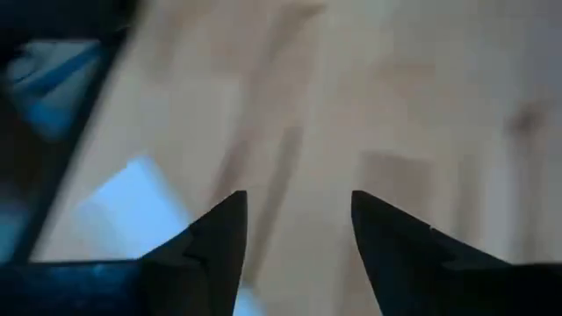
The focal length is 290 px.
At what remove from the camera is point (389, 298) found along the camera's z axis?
0.265 feet

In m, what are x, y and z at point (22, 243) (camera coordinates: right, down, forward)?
(-0.165, 0.054, 0.180)

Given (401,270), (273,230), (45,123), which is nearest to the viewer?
(401,270)

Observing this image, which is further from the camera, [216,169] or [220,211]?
[216,169]

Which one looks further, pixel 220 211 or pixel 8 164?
pixel 8 164

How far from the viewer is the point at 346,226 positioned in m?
0.170

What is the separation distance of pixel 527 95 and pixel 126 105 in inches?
10.51

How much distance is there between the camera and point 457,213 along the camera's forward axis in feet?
0.548

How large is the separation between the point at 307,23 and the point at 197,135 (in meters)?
0.112

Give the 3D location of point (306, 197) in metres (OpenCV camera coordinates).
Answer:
(0.016, 0.024, 0.175)

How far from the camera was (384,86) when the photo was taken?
0.620ft

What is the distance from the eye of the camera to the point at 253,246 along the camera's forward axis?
17.0cm

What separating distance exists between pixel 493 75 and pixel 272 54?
0.147m

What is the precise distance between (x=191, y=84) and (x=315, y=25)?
0.320ft

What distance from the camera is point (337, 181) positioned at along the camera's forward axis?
0.176 meters

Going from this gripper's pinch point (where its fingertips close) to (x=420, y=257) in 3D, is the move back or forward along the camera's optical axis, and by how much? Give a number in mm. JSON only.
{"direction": "back", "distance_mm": 42}

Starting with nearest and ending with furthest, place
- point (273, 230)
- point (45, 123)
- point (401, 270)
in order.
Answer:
point (401, 270), point (273, 230), point (45, 123)

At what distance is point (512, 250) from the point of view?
6.32 inches

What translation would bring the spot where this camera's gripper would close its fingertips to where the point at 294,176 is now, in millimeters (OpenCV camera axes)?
(-2, -7, 69)

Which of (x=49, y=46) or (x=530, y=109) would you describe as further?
(x=49, y=46)

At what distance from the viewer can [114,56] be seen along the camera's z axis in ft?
0.684

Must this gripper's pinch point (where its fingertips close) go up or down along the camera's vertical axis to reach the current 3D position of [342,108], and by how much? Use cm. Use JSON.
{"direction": "up", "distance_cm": 5.1}

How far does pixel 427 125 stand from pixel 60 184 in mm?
243

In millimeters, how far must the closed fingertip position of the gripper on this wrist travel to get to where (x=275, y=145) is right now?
81

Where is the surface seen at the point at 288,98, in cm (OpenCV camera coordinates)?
(0.5, -4.0, 19.1)

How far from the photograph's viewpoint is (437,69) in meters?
0.189

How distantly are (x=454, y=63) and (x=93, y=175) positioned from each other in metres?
0.252
